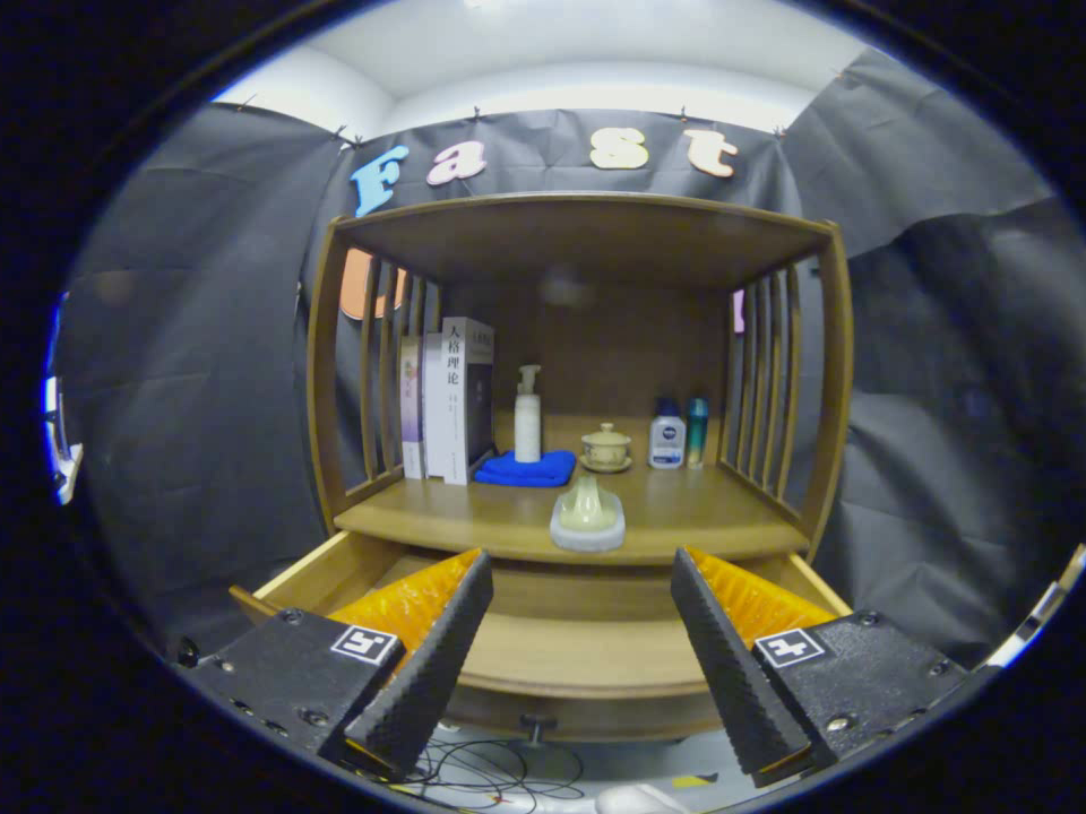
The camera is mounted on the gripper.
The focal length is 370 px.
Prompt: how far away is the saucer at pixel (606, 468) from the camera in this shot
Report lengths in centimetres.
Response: 58.7 centimetres.

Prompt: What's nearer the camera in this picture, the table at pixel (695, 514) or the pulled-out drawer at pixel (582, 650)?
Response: The pulled-out drawer.

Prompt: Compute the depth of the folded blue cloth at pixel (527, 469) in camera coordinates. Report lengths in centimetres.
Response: 52.4 centimetres.

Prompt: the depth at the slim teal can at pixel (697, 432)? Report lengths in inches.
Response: 24.8 inches.

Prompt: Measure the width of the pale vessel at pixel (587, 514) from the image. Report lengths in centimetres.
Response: 7.2 centimetres.

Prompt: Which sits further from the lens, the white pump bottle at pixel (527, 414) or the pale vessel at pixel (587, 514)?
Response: The white pump bottle.

